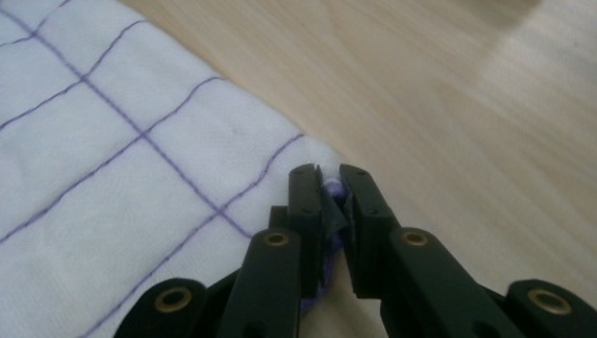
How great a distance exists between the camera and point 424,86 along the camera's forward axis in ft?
0.45

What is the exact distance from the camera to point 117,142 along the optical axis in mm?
132

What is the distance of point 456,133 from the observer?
0.418 feet

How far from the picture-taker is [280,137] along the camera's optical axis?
10.9 cm

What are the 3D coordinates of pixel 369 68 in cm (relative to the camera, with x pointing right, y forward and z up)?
(3.4, 14.4, 4.7)

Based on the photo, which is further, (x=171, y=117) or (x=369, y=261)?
(x=171, y=117)

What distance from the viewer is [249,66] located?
0.15 metres

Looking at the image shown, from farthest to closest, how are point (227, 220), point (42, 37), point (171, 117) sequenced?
point (42, 37)
point (171, 117)
point (227, 220)

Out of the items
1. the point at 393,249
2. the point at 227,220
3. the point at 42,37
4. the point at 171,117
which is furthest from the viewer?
the point at 42,37

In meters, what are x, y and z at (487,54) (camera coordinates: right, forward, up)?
(0.090, 0.143, 0.054)

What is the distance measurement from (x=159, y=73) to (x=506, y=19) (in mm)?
173

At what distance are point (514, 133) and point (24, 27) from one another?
0.25 m

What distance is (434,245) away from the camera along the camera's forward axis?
65 mm

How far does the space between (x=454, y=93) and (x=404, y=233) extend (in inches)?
3.68

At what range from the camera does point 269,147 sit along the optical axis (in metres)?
0.11

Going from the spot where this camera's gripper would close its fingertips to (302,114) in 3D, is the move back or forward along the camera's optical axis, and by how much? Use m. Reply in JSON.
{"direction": "forward", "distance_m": 0.023}

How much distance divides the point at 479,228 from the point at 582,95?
8.1cm

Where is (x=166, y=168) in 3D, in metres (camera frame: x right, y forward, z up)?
(-0.044, 0.103, 0.000)

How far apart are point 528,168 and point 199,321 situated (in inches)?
5.10

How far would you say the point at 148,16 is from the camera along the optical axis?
0.17 meters

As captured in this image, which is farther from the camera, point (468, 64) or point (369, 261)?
point (468, 64)

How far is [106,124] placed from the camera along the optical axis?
137 millimetres

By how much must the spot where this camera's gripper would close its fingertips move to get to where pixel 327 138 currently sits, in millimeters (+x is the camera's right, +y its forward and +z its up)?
(4, 17, 19)

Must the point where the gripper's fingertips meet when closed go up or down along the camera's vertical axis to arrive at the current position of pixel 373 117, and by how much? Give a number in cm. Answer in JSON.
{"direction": "up", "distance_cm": 2.9}

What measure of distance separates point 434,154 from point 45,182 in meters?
0.16

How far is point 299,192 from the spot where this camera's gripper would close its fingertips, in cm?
3.0
